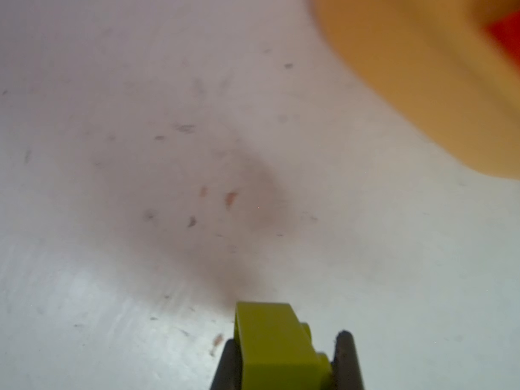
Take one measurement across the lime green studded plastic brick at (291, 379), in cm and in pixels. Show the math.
True size ≈ 2.3 cm
Opposite edges: (242, 379), (330, 379)
Size in the image = 330 - 242 = 88 px
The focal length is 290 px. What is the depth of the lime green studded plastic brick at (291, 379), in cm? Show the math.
Distance from the camera = focal length * true size / size in the image = 290 * 2.3 / 88 = 7.6 cm
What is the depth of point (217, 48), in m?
0.122
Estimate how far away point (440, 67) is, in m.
0.083
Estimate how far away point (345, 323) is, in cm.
14.1
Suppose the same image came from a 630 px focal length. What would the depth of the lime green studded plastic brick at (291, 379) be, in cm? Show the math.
Distance from the camera = focal length * true size / size in the image = 630 * 2.3 / 88 = 16.5 cm
